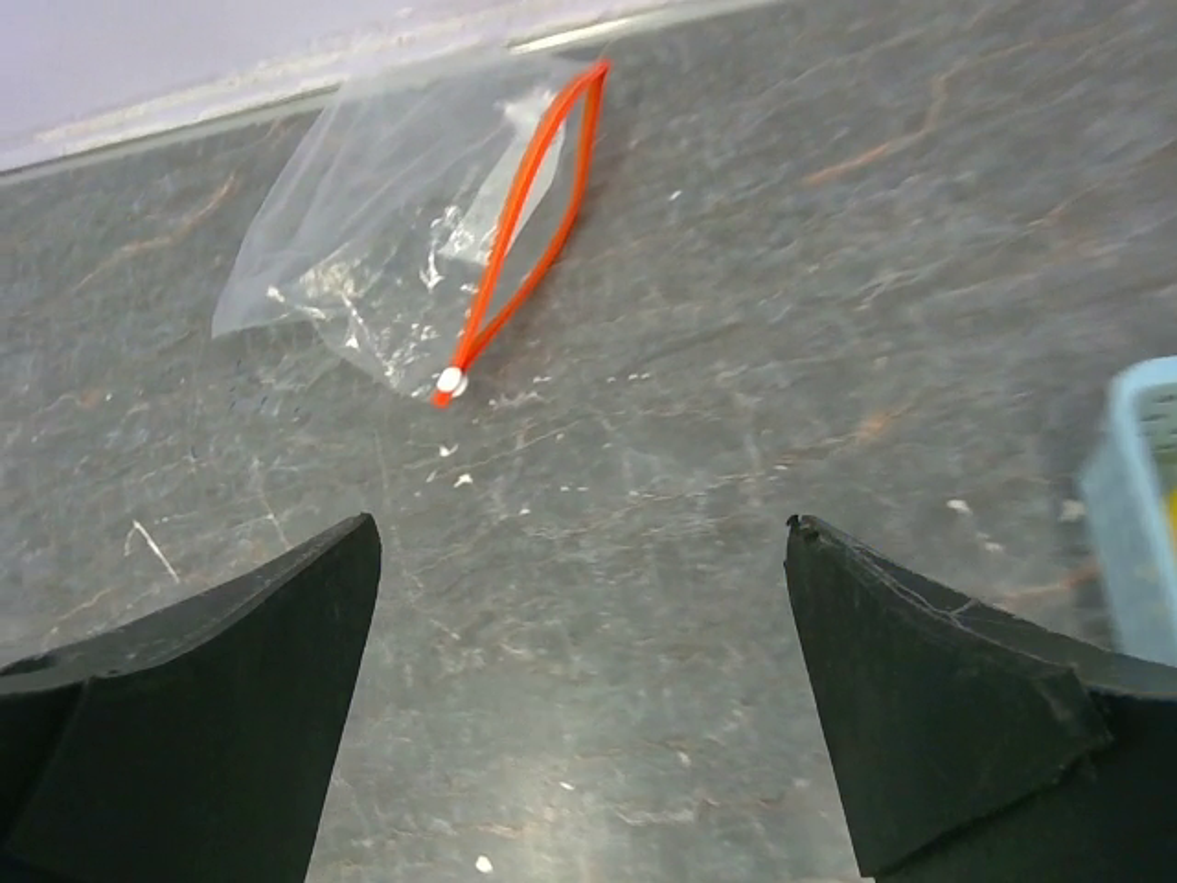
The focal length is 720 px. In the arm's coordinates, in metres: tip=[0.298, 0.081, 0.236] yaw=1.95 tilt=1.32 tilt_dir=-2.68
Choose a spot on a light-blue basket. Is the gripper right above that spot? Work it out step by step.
Light-blue basket: at (1130, 473)
Where the gripper would land: (727, 658)
Offset right in the image ≈ 0.161 m
Offset up in the image ≈ 0.049 m
Image right, in the arm's axes = (cos(yaw), sin(yaw)) = (cos(1.95), sin(1.95)) = (-0.370, 0.929)
Image up, in the arm's axes = (-sin(yaw), cos(yaw)) = (-0.929, -0.370)
Move = offset right × image right + offset up × image up = 0.161 × (-0.370, 0.929) + 0.049 × (-0.929, -0.370) = (-0.105, 0.131) m
Target = tip + move = (0.298, 0.081) + (-0.105, 0.131) = (0.193, 0.212) m
Distance to move = √((-0.105)² + 0.131²) = 0.168 m
Lined up (within 0.02 m)? 0.168 ≥ 0.02, so no
